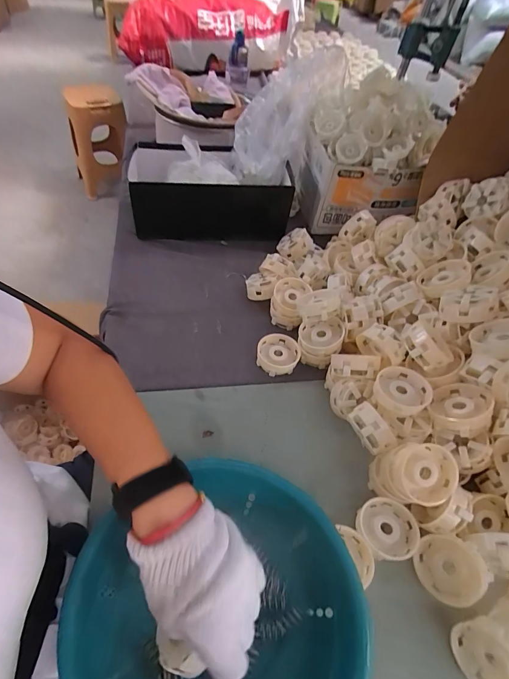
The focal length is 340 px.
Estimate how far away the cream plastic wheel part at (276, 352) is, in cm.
54.7
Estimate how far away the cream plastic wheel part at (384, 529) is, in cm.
40.1
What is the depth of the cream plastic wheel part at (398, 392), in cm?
44.9
